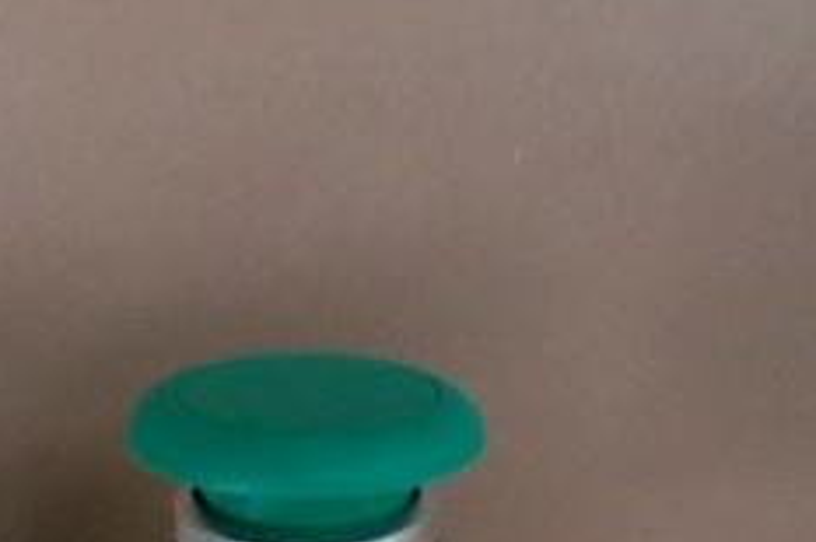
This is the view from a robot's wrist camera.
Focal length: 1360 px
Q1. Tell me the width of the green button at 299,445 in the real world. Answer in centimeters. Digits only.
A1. 3.7

